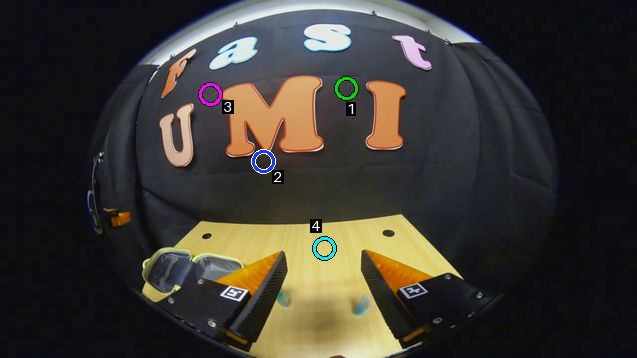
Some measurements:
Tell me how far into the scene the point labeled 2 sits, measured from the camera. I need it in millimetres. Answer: It's 572 mm away.
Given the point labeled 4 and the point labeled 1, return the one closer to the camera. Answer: It looks like the point labeled 1 is nearer.
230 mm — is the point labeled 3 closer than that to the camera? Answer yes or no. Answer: no
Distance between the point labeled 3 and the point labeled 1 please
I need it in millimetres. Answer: approx 530 mm
